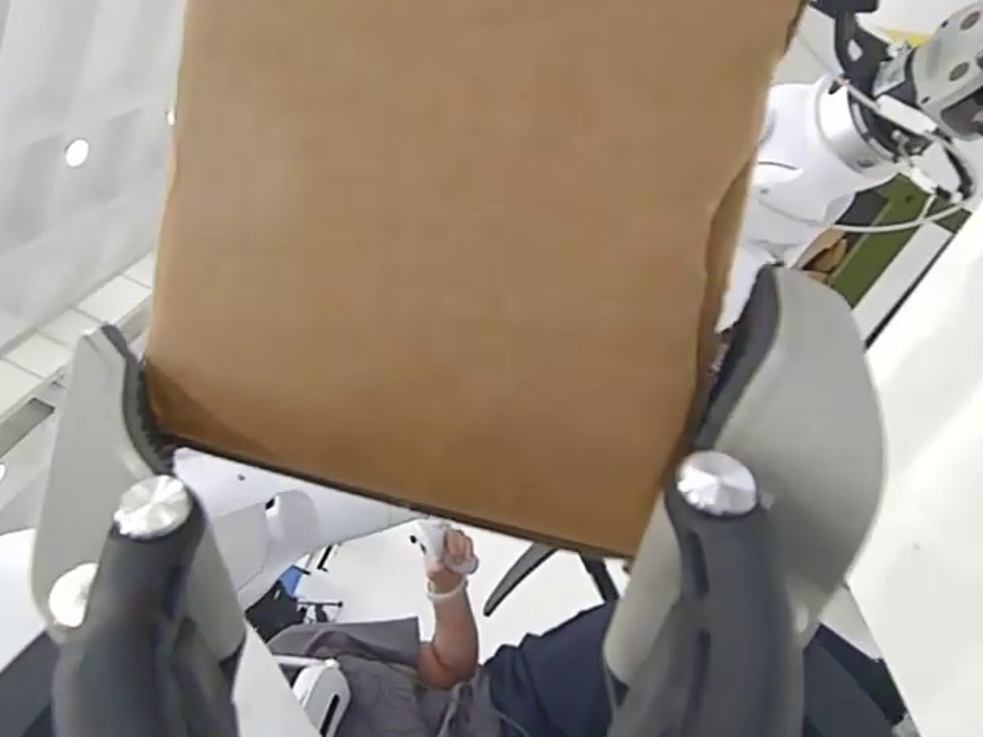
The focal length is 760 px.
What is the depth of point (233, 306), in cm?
11.3
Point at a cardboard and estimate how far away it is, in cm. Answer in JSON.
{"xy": [462, 146], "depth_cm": 10.7}
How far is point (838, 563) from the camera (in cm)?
8.4
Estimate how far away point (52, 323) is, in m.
6.136
